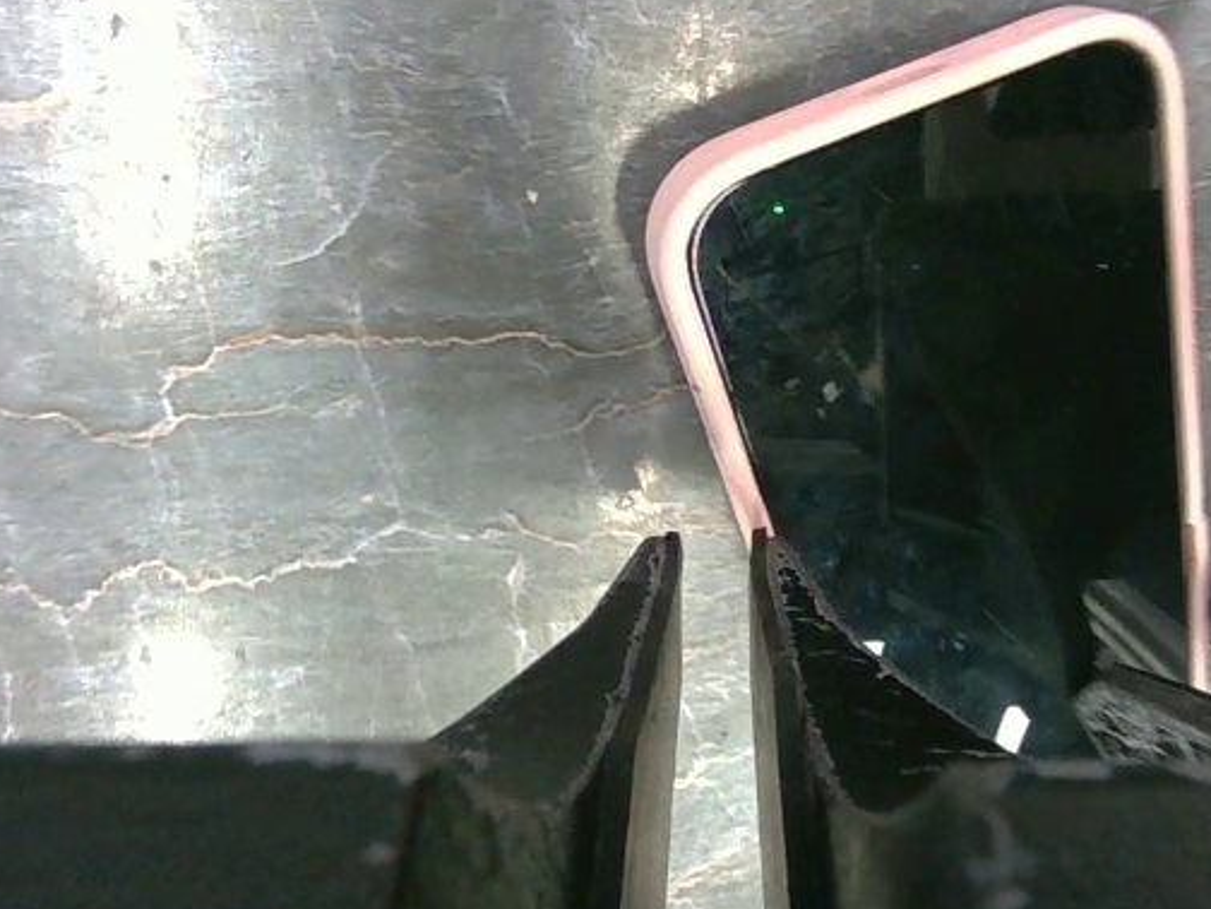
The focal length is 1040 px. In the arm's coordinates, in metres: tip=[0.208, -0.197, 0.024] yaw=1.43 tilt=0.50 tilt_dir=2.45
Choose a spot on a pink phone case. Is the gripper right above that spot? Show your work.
Pink phone case: at (1046, 34)
Where the gripper would land: (686, 505)
Error right in the image ≈ 0.049 m
Error up in the image ≈ 0.070 m
Image right, in the arm's axes = (cos(yaw), sin(yaw)) = (cos(1.43), sin(1.43)) = (0.140, 0.990)
Image up, in the arm's axes = (-sin(yaw), cos(yaw)) = (-0.990, 0.140)
Move = error right × image right + error up × image up = 0.049 × (0.140, 0.990) + 0.070 × (-0.990, 0.140) = (-0.062, 0.058) m
New position = tip + move = (0.208, -0.197) + (-0.062, 0.058) = (0.146, -0.139) m
Distance to move = √((-0.062)² + 0.058²) = 0.085 m
Lined up (within 0.02 m)? 0.085 ≥ 0.02, so no
